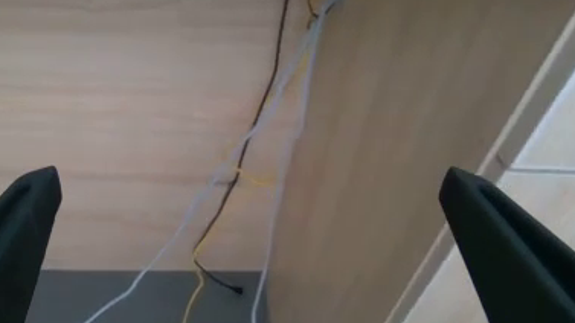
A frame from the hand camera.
Which of the spot at 382,110 and the spot at 234,207 is at the greater distance from the camera?

The spot at 234,207

Is distance camera to the spot at 34,127 smaller than 2.1 m? Yes or no?

Yes

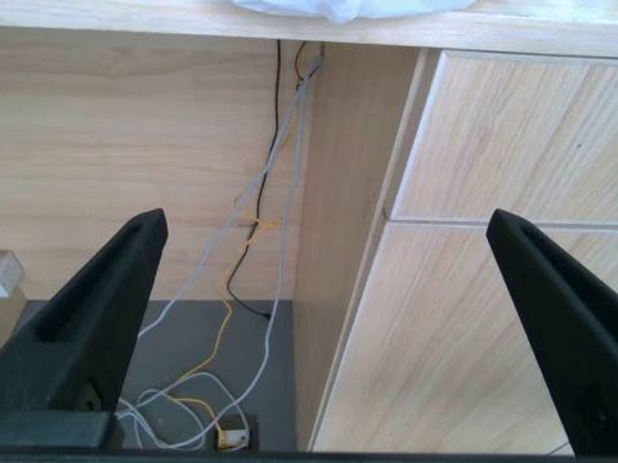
Which of the spot at 417,322 and the spot at 533,107 is at the greater distance from the camera?

The spot at 417,322

Is distance camera to the spot at 263,67 smaller than 0.42 m? Yes or no?

No

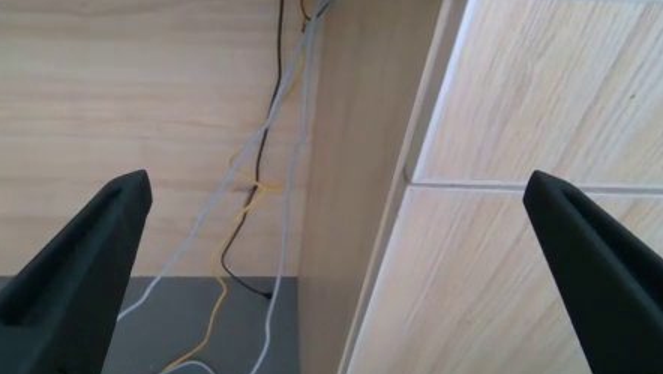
Which of the spot at 155,30 and the spot at 165,337 is at the greater distance from the camera?

The spot at 165,337

Is distance camera to the spot at 290,353 smaller than 0.5 m? Yes or no?

No

